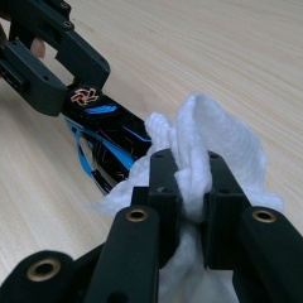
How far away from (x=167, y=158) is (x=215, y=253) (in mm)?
38

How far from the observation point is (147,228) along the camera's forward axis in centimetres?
6.5

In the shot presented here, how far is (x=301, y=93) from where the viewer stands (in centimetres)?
25.7

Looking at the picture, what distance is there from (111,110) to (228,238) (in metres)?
0.10

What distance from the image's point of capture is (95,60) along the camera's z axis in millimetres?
172

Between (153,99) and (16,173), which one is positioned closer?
(16,173)

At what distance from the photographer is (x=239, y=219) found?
7.0 centimetres

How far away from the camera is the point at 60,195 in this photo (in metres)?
0.19

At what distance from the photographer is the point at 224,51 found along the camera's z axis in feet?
1.04

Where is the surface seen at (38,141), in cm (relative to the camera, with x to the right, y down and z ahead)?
(-9.5, -0.8, 23.0)

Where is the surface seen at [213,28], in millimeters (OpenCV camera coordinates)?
(82, -161, 357)

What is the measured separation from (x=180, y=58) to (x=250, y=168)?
21.5 centimetres

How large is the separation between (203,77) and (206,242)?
229mm

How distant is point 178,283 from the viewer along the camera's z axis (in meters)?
0.08

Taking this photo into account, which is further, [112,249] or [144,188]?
[144,188]

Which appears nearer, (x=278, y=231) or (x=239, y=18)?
(x=278, y=231)

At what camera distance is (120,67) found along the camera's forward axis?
30.3 centimetres
